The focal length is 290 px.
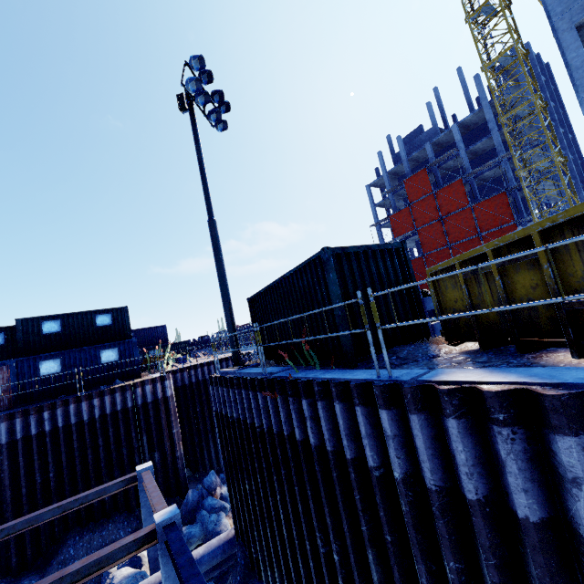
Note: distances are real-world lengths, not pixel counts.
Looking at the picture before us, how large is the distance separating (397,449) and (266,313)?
259 inches

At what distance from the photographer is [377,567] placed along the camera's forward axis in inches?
182

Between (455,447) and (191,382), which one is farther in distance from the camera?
(191,382)

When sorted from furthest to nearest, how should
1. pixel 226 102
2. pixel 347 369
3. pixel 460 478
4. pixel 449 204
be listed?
1. pixel 449 204
2. pixel 226 102
3. pixel 347 369
4. pixel 460 478

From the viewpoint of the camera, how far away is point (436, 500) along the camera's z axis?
142 inches

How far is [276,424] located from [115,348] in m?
15.7

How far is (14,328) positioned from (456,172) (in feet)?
178

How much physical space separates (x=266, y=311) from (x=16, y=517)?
49.3 ft

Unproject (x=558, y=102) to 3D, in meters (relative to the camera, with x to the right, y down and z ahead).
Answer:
(39.19, -27.80, 42.88)

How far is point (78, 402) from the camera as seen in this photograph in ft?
49.2

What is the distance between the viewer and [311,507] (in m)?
5.95

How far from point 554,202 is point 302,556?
189 feet

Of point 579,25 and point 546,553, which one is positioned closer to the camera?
point 546,553

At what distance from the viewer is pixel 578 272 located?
10.7 feet

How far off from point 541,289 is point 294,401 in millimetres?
4607

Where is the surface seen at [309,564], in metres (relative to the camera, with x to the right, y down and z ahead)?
(0.39, 6.04, 6.48)

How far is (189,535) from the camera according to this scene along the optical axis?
42.5ft

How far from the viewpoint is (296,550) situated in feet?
22.6

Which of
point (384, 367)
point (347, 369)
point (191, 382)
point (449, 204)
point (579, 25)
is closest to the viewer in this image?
point (384, 367)

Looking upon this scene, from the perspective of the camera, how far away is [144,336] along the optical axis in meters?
37.0

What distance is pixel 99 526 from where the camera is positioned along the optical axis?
14.2 meters

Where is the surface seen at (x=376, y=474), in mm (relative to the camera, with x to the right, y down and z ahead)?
(1275, 2763, 4410)

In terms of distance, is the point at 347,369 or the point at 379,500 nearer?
the point at 379,500
